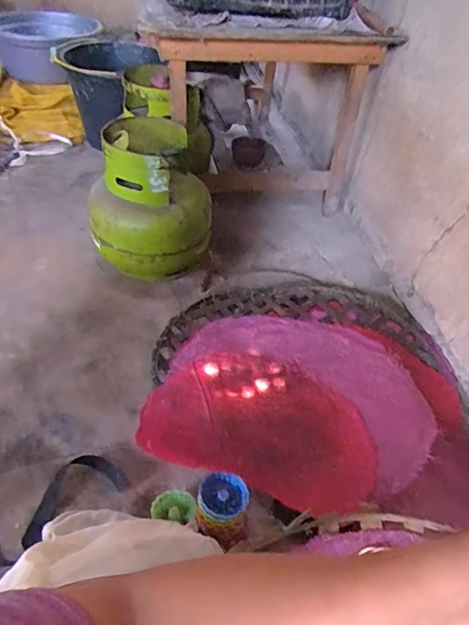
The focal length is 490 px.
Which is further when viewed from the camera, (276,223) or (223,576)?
(276,223)

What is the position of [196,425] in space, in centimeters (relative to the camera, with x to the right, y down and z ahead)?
(-5.9, 17.3, 74.6)

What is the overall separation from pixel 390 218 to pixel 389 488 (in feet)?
2.058

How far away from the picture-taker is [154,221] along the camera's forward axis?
947 millimetres

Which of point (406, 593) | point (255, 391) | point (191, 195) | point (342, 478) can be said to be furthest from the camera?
point (191, 195)

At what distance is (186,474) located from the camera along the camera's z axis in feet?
2.389

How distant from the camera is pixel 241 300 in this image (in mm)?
1021

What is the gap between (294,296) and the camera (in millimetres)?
1046

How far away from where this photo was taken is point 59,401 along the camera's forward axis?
789 millimetres

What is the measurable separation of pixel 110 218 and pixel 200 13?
45.3 cm

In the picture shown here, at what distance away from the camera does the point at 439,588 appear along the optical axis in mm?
284

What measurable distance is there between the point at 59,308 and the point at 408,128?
812mm

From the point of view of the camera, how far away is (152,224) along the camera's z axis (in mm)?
947

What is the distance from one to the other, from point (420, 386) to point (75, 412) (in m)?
0.588

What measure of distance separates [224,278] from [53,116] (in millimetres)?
889

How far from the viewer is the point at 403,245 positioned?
1.069 meters

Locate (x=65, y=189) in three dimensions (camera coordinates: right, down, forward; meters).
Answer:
(-0.432, -0.316, 1.250)

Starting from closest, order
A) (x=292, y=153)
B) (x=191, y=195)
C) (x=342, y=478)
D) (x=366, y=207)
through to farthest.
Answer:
(x=342, y=478) < (x=191, y=195) < (x=366, y=207) < (x=292, y=153)

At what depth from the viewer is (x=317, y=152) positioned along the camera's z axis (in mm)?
1574

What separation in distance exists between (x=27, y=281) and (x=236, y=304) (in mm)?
443

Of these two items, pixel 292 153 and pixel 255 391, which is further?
pixel 292 153

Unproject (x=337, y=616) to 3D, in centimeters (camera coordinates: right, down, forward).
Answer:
(6.0, 17.6, 28.2)

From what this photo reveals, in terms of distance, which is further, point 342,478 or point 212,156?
point 212,156
